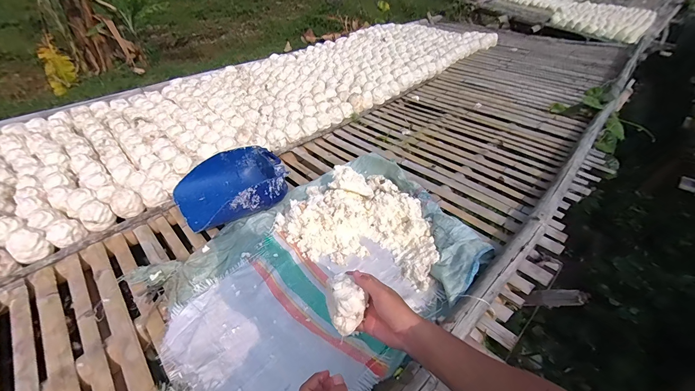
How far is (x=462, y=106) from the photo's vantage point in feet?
5.216

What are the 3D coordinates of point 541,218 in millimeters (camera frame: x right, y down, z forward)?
(555, 64, 857)

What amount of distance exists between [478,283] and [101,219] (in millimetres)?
1103

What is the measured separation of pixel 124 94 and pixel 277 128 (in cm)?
88.9

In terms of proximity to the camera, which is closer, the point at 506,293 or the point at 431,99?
the point at 506,293

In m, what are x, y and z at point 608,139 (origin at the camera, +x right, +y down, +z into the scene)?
(1.272, -0.272, 1.460)

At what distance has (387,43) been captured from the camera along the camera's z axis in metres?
2.191

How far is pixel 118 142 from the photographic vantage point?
1.200m

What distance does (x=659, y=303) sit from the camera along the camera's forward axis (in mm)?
960

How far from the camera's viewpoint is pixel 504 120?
1.456 metres

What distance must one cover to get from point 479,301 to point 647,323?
789mm

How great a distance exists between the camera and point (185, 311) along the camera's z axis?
704mm

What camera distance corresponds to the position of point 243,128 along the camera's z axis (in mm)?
1307

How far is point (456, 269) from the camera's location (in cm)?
75.4

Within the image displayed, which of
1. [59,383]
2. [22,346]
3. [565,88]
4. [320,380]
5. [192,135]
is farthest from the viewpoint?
[565,88]

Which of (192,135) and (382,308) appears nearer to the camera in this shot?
(382,308)

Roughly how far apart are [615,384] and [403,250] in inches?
37.46

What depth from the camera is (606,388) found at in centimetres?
107.3

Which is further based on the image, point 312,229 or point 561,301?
point 312,229

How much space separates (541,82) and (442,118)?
746 mm

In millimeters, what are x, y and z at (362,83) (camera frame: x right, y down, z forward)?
(80, -612, 1639)

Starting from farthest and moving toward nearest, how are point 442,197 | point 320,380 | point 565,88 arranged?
point 565,88 → point 442,197 → point 320,380

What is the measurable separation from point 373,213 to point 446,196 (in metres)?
0.288
